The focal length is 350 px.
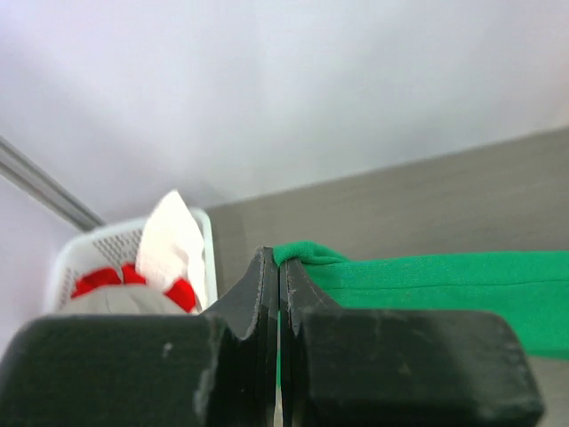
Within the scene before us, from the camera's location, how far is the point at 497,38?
46.9 centimetres

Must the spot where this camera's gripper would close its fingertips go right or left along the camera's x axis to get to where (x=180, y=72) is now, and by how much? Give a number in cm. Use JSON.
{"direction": "left", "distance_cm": 12.7}

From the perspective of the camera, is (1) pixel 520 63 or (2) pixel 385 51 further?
(1) pixel 520 63

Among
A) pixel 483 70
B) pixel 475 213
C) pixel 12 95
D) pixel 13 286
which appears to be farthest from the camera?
pixel 475 213

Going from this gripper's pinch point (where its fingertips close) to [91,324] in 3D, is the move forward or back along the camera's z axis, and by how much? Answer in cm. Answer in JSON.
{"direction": "back", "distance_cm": 11.5}

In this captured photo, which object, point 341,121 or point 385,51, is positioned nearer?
point 385,51

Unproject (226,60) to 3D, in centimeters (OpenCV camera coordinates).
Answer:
(-7.3, -19.3, 43.1)

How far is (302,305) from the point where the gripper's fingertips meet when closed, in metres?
0.06

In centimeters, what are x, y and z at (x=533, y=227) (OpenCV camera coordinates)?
(41.1, 2.0, 57.0)

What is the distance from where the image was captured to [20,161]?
0.49 meters

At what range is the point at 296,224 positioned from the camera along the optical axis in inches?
25.33

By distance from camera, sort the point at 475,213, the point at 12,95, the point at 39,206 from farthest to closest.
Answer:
the point at 475,213 > the point at 39,206 > the point at 12,95

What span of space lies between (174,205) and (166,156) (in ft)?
0.29

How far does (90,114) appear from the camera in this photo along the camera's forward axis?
1.518 ft

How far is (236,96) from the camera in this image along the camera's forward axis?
18.89 inches

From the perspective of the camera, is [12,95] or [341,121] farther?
[341,121]

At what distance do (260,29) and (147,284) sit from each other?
1.381 feet

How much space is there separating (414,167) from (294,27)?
37.1 centimetres

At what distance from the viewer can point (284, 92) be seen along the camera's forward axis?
0.49 metres

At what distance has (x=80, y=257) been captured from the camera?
0.58m

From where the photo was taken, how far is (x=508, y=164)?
0.64m

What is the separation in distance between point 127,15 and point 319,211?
41.9 centimetres

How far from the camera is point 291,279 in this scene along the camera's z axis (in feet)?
0.35

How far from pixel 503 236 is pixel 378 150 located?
0.826ft

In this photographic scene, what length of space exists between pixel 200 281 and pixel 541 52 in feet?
1.96

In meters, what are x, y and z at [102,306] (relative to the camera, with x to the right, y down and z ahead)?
(-0.242, 0.120, 0.458)

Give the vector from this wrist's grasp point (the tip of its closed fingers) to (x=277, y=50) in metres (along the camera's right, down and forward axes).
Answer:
(-0.006, -0.223, 0.281)
